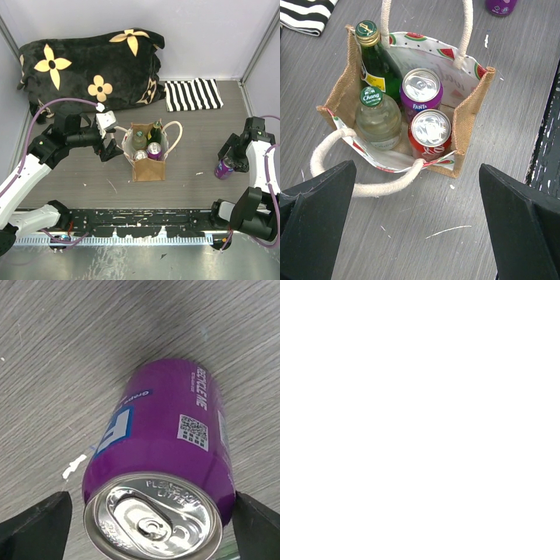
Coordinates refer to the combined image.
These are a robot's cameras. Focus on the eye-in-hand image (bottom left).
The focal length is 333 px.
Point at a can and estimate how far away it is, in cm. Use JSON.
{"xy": [159, 421], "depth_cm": 13.2}
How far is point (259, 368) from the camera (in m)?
0.20
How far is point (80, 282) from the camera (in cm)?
18.4
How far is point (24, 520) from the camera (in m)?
0.11
